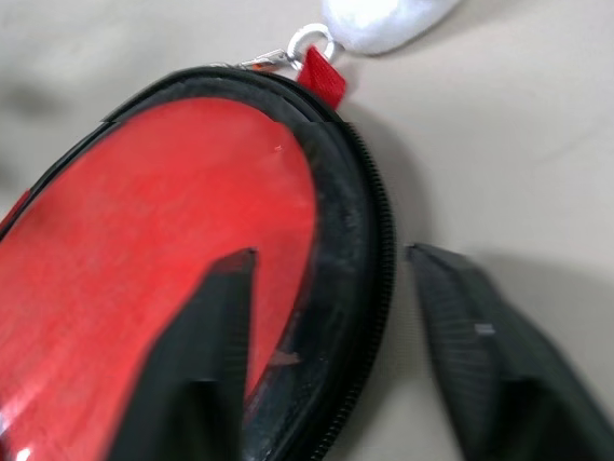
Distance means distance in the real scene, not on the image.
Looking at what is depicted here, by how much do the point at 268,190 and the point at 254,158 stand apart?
1.5 cm

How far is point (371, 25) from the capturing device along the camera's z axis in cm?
15.6

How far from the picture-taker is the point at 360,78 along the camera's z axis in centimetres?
16.8

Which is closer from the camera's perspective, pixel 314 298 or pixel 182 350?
pixel 182 350

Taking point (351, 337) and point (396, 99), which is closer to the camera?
point (351, 337)

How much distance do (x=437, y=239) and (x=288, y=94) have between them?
6.8cm

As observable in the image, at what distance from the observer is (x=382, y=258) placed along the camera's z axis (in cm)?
11.3

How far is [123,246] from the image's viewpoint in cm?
16.0

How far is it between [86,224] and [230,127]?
0.076 metres

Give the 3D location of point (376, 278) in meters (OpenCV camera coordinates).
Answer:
(0.017, 0.012, 0.110)

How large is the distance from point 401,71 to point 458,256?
0.095 m

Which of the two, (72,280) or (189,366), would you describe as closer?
(189,366)

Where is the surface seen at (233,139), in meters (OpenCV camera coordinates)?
(-0.026, -0.033, 0.151)

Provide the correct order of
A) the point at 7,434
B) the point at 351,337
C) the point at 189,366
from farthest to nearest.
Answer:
the point at 7,434, the point at 351,337, the point at 189,366

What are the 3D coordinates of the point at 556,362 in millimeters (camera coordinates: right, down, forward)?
(39, 21, 69)

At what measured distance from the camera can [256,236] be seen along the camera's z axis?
5.13 inches

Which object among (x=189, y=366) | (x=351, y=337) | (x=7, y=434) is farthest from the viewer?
(x=7, y=434)

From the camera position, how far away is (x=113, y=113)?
0.201 meters

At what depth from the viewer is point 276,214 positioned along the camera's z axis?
0.130m

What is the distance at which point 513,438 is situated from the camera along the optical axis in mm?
69

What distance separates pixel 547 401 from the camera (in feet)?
0.215

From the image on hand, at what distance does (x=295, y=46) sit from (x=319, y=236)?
0.107 meters

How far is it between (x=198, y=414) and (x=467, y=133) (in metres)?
0.118
